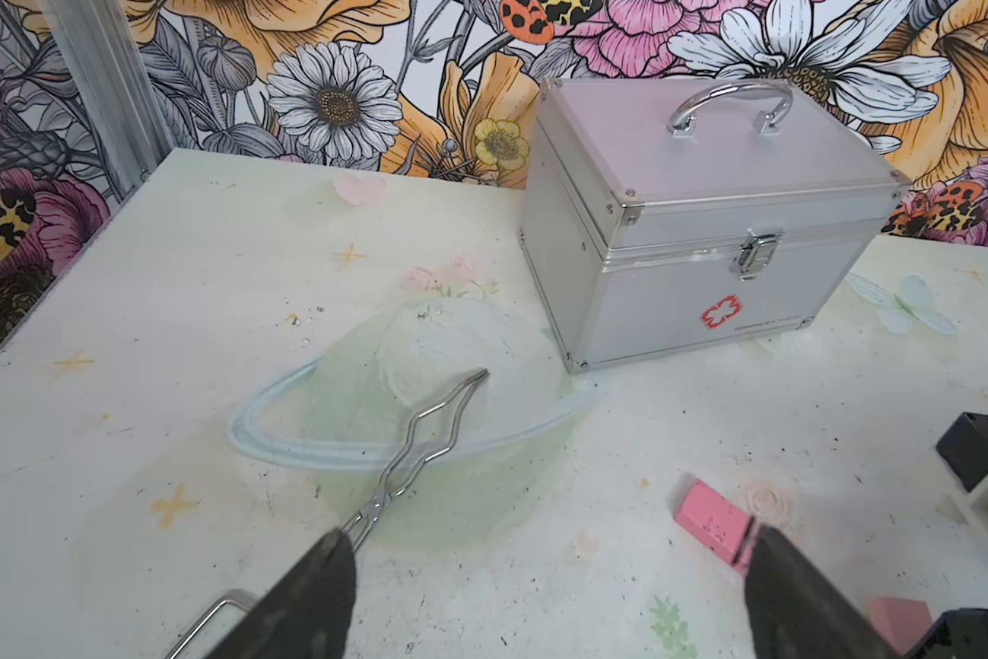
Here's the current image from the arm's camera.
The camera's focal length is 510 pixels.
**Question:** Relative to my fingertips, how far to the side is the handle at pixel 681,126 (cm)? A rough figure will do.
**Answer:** 10 cm to the right

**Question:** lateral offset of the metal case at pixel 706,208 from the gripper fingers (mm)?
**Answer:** 101 mm to the right

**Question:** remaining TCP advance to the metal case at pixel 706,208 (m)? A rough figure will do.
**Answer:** 0.25 m

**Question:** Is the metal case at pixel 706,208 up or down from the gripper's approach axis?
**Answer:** down

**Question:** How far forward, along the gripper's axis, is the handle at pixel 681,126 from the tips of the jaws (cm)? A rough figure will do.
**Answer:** 32 cm

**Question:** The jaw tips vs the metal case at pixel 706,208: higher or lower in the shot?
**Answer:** lower

